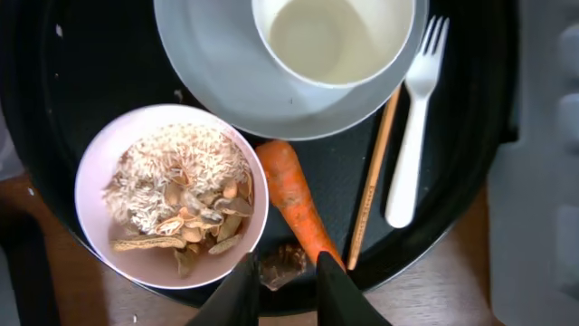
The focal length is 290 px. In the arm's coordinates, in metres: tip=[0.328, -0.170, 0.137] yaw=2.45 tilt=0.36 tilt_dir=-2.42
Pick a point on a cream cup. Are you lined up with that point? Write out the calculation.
Cream cup: pixel (330, 41)
Where the gripper would land: (279, 194)
Gap right in the image ≈ 0.038 m
Gap up in the image ≈ 0.114 m
Image right, in the arm's axes = (cos(yaw), sin(yaw)) = (cos(2.45), sin(2.45)) = (-0.770, 0.638)
Image up, in the arm's axes = (-sin(yaw), cos(yaw)) = (-0.638, -0.770)
Move = gap right × image right + gap up × image up = 0.038 × (-0.770, 0.638) + 0.114 × (-0.638, -0.770) = (-0.102, -0.064) m
New position = tip + move = (0.328, -0.170) + (-0.102, -0.064) = (0.226, -0.234) m
Length of the move = √((-0.102)² + (-0.064)²) = 0.120 m
Lined up (within 0.02 m)? 0.120 ≥ 0.02, so no
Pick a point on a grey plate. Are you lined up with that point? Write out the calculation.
Grey plate: pixel (217, 86)
Where the gripper would land: (279, 194)
Gap right in the image ≈ -0.047 m
Gap up in the image ≈ 0.078 m
Image right, in the arm's axes = (cos(yaw), sin(yaw)) = (cos(2.45), sin(2.45)) = (-0.770, 0.638)
Image up, in the arm's axes = (-sin(yaw), cos(yaw)) = (-0.638, -0.770)
Move = gap right × image right + gap up × image up = -0.047 × (-0.770, 0.638) + 0.078 × (-0.638, -0.770) = (-0.014, -0.090) m
New position = tip + move = (0.328, -0.170) + (-0.014, -0.090) = (0.314, -0.260) m
Length of the move = √((-0.014)² + (-0.090)²) = 0.091 m
Lined up (within 0.02 m)? 0.091 ≥ 0.02, so no
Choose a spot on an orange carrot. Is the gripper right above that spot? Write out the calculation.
Orange carrot: pixel (298, 201)
Where the gripper would land: (279, 194)
Gap right in the image ≈ 0.014 m
Gap up in the image ≈ -0.006 m
Image right, in the arm's axes = (cos(yaw), sin(yaw)) = (cos(2.45), sin(2.45)) = (-0.770, 0.638)
Image up, in the arm's axes = (-sin(yaw), cos(yaw)) = (-0.638, -0.770)
Move = gap right × image right + gap up × image up = 0.014 × (-0.770, 0.638) + (-0.006) × (-0.638, -0.770) = (-0.007, 0.014) m
New position = tip + move = (0.328, -0.170) + (-0.007, 0.014) = (0.321, -0.156) m
Length of the move = √((-0.007)² + 0.014²) = 0.016 m
Lined up (within 0.02 m)? 0.016 < 0.02, so yes
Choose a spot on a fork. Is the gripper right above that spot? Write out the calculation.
Fork: pixel (412, 136)
Where the gripper would land: (279, 194)
Gap right in the image ≈ 0.103 m
Gap up in the image ≈ 0.042 m
Image right, in the arm's axes = (cos(yaw), sin(yaw)) = (cos(2.45), sin(2.45)) = (-0.770, 0.638)
Image up, in the arm's axes = (-sin(yaw), cos(yaw)) = (-0.638, -0.770)
Move = gap right × image right + gap up × image up = 0.103 × (-0.770, 0.638) + 0.042 × (-0.638, -0.770) = (-0.106, 0.033) m
New position = tip + move = (0.328, -0.170) + (-0.106, 0.033) = (0.222, -0.137) m
Length of the move = √((-0.106)² + 0.033²) = 0.111 m
Lined up (within 0.02 m)? 0.111 ≥ 0.02, so no
